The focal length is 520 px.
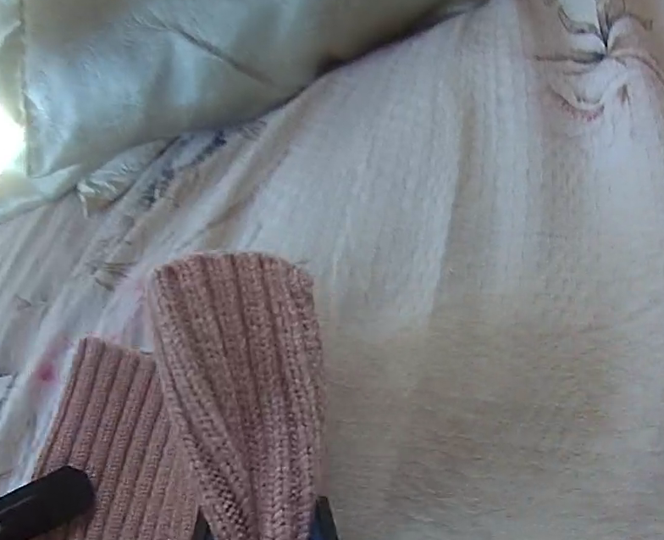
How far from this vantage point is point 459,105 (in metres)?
0.240

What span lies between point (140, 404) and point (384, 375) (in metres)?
0.092

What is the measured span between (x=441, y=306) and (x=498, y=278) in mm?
24

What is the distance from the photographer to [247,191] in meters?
0.286

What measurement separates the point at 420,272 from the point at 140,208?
10.59 inches

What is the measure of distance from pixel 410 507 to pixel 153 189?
1.070ft

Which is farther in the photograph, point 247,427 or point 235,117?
point 235,117

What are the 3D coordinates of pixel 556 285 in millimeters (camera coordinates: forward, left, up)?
(172, -79, -2)

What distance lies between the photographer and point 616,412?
138mm

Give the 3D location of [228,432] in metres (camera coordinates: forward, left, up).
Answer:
(0.126, 0.026, -0.041)

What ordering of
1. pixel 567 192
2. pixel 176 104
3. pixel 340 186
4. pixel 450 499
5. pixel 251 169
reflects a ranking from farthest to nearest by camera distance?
pixel 176 104 > pixel 251 169 > pixel 340 186 > pixel 567 192 > pixel 450 499

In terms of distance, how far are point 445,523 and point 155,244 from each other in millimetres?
241

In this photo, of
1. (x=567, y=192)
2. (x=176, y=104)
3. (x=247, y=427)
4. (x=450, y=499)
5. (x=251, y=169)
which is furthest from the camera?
(x=176, y=104)

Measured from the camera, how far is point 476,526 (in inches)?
5.49

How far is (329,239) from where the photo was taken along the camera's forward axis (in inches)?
9.15

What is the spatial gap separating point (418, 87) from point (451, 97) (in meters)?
0.026

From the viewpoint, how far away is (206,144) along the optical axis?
381mm

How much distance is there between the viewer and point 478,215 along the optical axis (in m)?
0.203

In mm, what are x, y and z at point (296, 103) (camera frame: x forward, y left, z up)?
(321, 20, 107)

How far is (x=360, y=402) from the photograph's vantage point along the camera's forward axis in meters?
0.182

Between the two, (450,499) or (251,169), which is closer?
(450,499)

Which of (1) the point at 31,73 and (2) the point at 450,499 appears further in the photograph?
(1) the point at 31,73

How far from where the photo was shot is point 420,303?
193 millimetres
